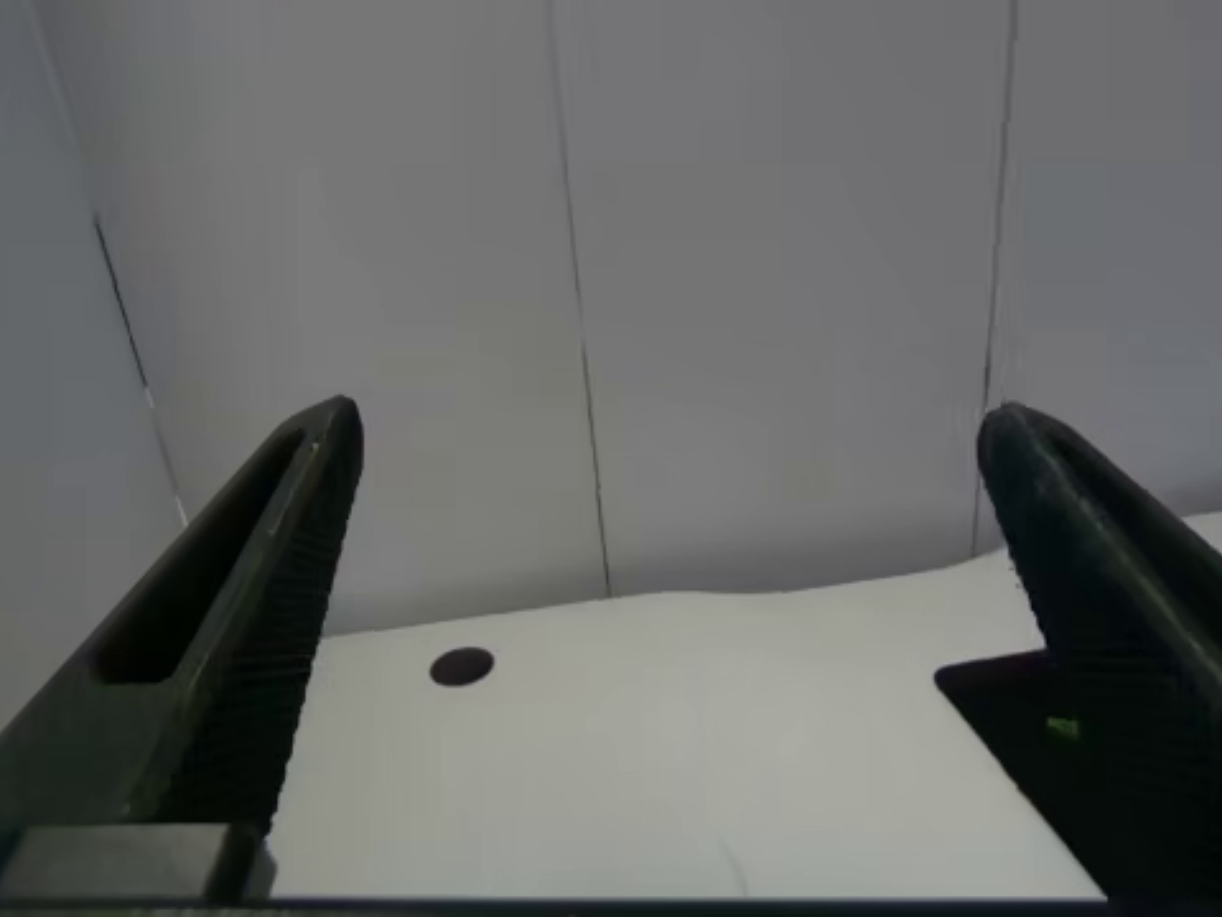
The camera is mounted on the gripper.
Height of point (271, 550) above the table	40.9 cm
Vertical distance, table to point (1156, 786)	38.4 cm
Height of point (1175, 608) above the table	39.9 cm
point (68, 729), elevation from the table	40.5 cm
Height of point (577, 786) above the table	0.0 cm
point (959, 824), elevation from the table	0.0 cm
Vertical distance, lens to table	44.8 cm
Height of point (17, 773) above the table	40.5 cm
